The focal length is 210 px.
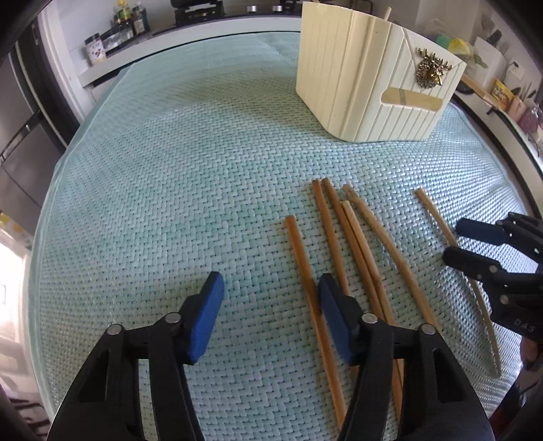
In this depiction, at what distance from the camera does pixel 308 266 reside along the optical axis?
125mm

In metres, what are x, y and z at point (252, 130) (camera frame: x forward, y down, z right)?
(0.185, -0.090, -0.017)

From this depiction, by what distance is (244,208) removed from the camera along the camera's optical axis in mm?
145

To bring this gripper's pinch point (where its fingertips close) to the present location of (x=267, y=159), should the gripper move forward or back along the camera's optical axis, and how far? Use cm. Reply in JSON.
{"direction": "forward", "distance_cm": 3.6}

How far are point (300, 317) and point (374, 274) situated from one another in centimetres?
5.3

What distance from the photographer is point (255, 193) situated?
0.151 metres

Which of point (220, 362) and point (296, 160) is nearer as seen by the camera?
point (220, 362)

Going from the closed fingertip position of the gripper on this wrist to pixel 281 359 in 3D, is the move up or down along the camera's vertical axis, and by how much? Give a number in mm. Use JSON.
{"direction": "down", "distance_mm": 41}

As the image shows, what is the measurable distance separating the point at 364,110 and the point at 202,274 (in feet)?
0.582

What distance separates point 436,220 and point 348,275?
10.3 cm

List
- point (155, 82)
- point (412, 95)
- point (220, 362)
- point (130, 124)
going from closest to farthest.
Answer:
point (220, 362)
point (412, 95)
point (130, 124)
point (155, 82)

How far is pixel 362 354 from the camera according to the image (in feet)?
0.199

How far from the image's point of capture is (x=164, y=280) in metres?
0.121

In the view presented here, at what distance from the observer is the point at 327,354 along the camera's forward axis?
99 mm

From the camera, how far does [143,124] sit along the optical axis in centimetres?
20.0

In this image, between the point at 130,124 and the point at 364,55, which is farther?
the point at 130,124

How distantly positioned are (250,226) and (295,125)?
118mm

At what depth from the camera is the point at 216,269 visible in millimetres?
125

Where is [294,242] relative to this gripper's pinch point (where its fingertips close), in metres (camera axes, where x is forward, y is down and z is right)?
(0.001, -0.024, 0.016)

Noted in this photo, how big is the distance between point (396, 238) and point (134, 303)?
0.189 metres

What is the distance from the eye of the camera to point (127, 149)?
18.0 cm

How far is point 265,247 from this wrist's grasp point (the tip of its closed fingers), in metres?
0.020

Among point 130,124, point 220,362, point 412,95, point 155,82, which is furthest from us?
point 155,82

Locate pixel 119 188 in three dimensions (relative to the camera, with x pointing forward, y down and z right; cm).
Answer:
(15.5, -3.4, -13.8)

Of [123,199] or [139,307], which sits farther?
[123,199]

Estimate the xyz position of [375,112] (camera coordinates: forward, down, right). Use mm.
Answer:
(145, -97, 91)

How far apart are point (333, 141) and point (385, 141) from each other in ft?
0.204
